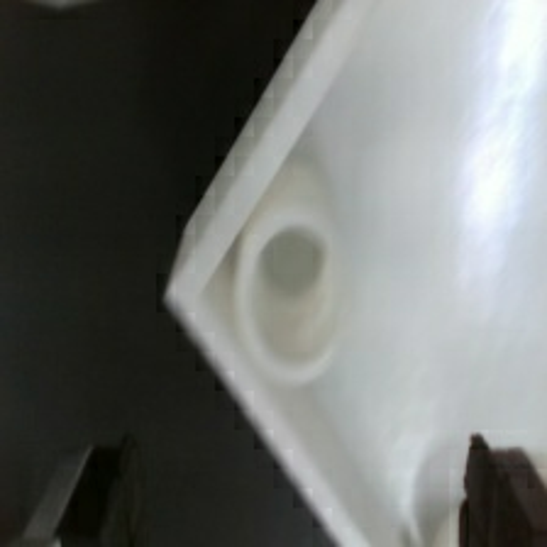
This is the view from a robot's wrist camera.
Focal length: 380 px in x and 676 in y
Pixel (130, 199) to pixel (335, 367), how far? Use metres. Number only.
0.083
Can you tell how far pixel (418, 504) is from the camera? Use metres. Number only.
0.165
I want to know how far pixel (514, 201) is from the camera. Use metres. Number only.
0.134
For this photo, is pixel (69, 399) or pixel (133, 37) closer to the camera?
pixel (133, 37)
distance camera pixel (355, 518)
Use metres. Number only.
0.135
